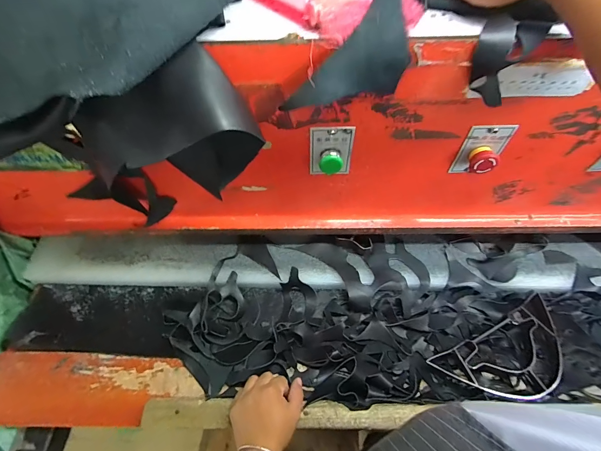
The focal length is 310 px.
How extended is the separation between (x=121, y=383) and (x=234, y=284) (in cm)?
24.4

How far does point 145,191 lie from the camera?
0.515 meters

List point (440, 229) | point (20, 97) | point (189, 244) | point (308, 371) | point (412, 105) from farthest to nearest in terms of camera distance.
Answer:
1. point (189, 244)
2. point (440, 229)
3. point (308, 371)
4. point (412, 105)
5. point (20, 97)

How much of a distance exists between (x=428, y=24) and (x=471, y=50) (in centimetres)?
6.5

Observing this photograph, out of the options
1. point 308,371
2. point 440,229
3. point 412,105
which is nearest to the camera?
point 412,105

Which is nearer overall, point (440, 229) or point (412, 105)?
point (412, 105)

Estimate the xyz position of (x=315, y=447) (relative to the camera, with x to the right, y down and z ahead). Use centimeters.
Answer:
(5.8, 83.5, 117.8)

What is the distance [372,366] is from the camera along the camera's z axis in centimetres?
51.6

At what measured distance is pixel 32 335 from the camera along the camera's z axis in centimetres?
56.2

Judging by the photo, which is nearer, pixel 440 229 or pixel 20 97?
pixel 20 97

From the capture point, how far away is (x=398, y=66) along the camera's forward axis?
0.339 metres

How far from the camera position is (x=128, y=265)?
631 millimetres

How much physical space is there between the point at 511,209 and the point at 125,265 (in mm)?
756

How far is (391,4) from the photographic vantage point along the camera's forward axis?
0.300 meters

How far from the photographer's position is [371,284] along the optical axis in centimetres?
58.2

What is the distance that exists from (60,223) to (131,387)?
13.16 inches

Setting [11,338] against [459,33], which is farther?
[11,338]

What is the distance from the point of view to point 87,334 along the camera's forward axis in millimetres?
575

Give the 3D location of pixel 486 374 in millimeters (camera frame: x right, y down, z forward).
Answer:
(312, 250, 526)

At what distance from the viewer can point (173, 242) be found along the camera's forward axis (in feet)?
2.138

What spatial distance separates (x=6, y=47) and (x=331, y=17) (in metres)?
0.328

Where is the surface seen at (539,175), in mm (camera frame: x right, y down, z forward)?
(380, -80, 498)

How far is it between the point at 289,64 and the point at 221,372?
481mm
